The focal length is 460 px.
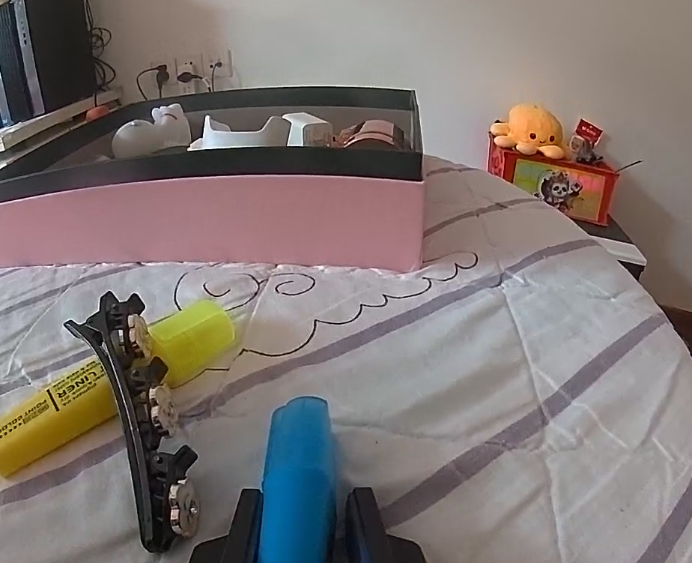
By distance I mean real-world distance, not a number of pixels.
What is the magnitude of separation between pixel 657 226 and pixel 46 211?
162.6 centimetres

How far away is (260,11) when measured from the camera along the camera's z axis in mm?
1142

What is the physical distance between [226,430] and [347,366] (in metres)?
0.047

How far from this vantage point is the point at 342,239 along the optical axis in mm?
217

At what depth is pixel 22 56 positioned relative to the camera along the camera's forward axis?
0.891m

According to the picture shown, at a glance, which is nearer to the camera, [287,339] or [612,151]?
[287,339]

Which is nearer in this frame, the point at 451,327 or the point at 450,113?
the point at 451,327

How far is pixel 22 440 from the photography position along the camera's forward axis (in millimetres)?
116

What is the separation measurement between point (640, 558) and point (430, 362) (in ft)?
0.318

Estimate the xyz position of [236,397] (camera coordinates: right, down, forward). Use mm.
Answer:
(-36, 38, 146)

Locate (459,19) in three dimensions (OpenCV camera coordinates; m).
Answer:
(0.317, -0.737, 1.100)

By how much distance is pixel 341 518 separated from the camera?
0.106m

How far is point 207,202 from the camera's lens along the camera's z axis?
8.45 inches

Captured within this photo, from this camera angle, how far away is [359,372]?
0.509 feet

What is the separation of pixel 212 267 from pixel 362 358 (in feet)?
0.332

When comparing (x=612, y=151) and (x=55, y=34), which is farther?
(x=612, y=151)

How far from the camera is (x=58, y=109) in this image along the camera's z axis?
1.019 metres

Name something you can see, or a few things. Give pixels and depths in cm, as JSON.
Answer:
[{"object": "blue highlighter", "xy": [290, 543], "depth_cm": 8.6}, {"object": "yellow highlighter", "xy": [103, 393], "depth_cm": 13.5}, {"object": "black hair clip", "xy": [148, 416], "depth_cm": 11.8}, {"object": "pink box", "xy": [201, 221], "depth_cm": 22.1}, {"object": "yellow plush toy", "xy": [534, 127], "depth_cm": 104.3}]
